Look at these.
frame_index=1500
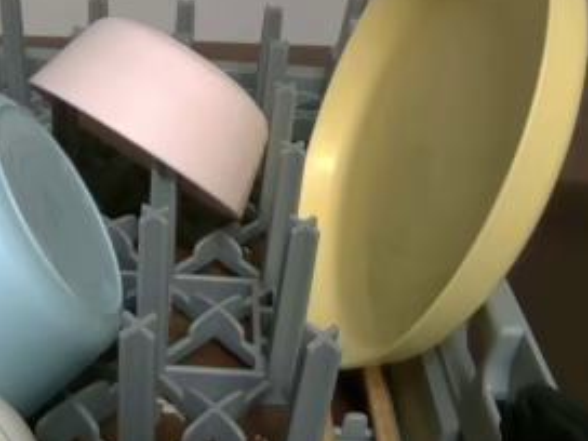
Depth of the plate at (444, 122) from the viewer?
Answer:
About 11.2 inches from the camera.
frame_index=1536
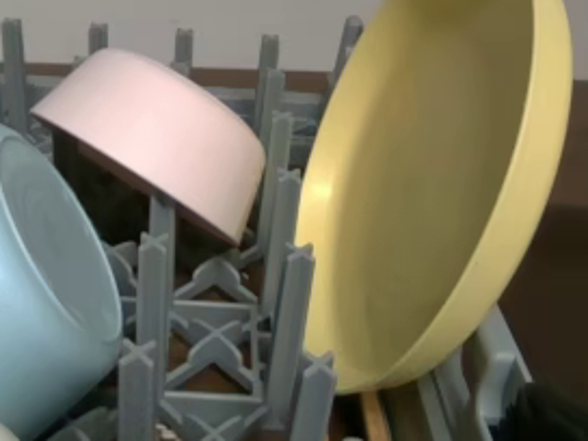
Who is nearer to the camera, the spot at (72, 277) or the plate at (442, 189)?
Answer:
It's the spot at (72, 277).
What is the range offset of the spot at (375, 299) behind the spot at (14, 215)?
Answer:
About 3.7 inches.
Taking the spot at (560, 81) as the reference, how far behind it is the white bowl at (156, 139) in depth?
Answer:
It's 3.0 inches farther away.
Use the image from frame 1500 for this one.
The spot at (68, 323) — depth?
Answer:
Somewhere near 8.1 inches.
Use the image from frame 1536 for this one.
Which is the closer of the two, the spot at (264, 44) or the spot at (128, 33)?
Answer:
The spot at (264, 44), by the look of it.
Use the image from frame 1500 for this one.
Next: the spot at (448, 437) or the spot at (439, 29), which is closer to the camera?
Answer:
The spot at (448, 437) is the nearer one.
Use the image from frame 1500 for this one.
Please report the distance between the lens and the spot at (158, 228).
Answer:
Approximately 9.5 inches.
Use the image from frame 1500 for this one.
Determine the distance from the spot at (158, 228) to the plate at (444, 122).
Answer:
I'd say 4.8 inches.
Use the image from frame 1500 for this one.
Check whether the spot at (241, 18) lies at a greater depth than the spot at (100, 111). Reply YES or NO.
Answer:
YES
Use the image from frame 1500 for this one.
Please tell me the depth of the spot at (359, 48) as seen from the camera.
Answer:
About 13.4 inches.
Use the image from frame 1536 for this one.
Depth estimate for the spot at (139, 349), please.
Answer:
8.1 inches from the camera.
